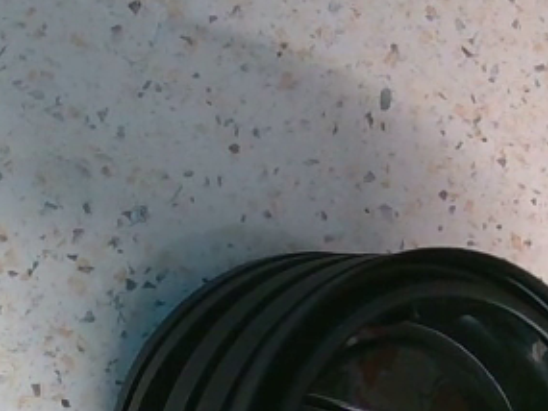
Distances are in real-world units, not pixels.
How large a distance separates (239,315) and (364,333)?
0.02 metres

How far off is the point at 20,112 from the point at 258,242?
6.1 centimetres

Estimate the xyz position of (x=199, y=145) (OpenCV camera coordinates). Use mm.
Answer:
(-17, -14, 177)

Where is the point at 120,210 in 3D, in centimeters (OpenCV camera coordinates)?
(-3.5, 0.1, 17.1)

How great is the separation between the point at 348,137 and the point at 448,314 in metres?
0.07

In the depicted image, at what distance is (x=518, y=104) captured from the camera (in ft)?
0.67

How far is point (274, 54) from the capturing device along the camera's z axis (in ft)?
0.60

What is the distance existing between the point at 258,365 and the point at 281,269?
0.03 m

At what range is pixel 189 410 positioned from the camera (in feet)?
0.42

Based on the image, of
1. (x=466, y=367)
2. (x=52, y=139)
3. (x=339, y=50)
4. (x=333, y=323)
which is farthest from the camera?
(x=339, y=50)

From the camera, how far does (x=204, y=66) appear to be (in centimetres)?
17.7

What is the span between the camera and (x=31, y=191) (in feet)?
0.54

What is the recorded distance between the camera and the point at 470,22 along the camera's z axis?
199mm

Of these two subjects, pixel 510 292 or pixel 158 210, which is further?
pixel 158 210

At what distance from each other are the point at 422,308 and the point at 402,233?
6.3 centimetres

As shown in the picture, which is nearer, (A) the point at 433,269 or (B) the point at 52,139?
(A) the point at 433,269

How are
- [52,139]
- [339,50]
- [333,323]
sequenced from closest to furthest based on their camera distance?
[333,323] → [52,139] → [339,50]

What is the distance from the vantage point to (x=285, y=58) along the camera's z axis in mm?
183

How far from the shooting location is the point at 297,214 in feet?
0.60

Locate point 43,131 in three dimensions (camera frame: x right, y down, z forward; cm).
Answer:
(-5.0, -1.6, 16.6)

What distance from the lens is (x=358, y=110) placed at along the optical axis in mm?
189

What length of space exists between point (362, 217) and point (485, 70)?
5.2 cm

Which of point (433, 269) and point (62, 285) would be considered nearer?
point (433, 269)
